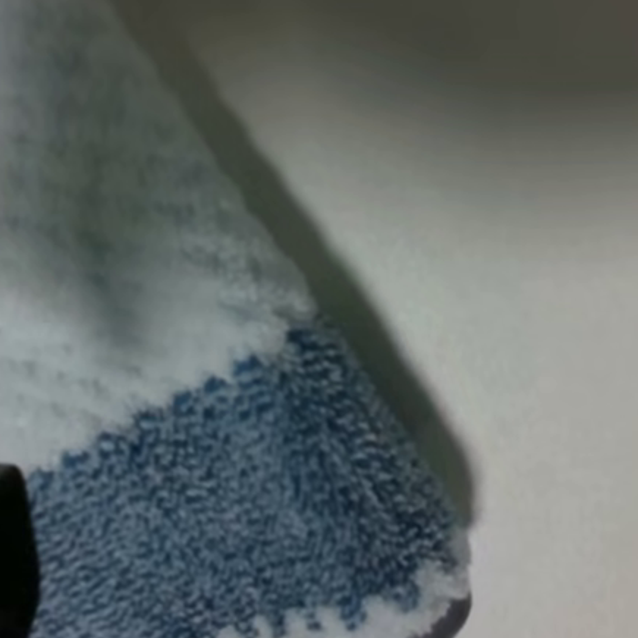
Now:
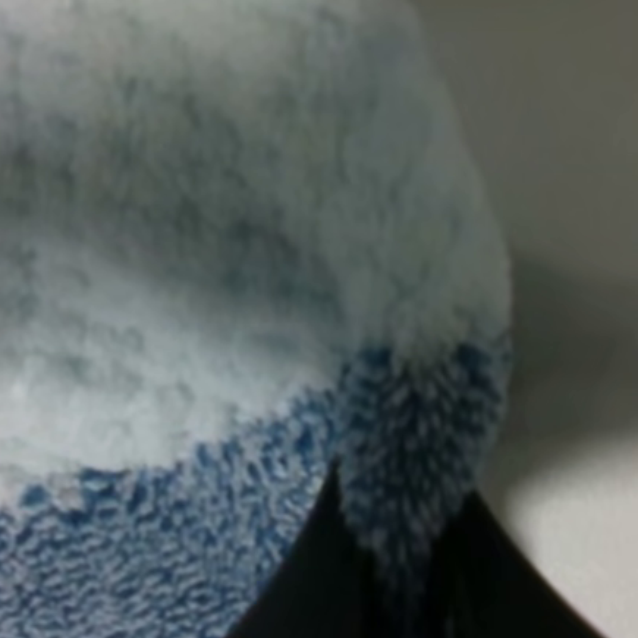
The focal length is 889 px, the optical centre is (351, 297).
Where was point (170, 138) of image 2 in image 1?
[111, 210]
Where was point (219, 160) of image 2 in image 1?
[145, 220]
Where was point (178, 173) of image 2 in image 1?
[119, 233]
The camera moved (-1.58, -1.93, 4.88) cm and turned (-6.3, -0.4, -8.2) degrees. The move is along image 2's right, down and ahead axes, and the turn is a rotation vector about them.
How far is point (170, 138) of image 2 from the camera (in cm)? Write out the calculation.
Match in image 1: (111, 210)
Lens distortion: small
Without the rotation = (111, 210) rotated by (6.3, 0.4, 8.2) degrees = (135, 77)
Parallax in y = 77 - 138 = -61 px
Pixels from centre = 77 - 297 = -220 px
Depth = (focal length * move down - pixels from centre * move ahead) / parallax = (889 * (-1.93) - (-220) * 4.88) / (-61) = (-1715.77 - (-1073.6)) / (-61) = -642.17 / (-61) = 10.5 cm
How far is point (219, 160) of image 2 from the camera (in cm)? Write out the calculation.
Match in image 1: (145, 220)
Lens distortion: small
Without the rotation = (145, 220) rotated by (6.3, 0.4, 8.2) degrees = (168, 92)
Parallax in y = 92 - 160 = -68 px
Pixels from centre = 92 - 297 = -205 px
Depth = (focal length * move down - pixels from centre * move ahead) / parallax = (889 * (-1.93) - (-205) * 4.88) / (-68) = (-1715.77 - (-1000.4)) / (-68) = -715.37 / (-68) = 10.5 cm
